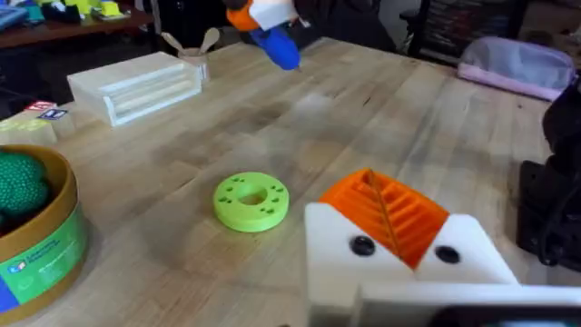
Query: Quick one: is the lime-green perforated disc under 0.04 m wide?
Result: No.
Query: How far is the lime-green perforated disc from where the picture was taken? Tell me briefly.
Result: Approximately 0.415 m.
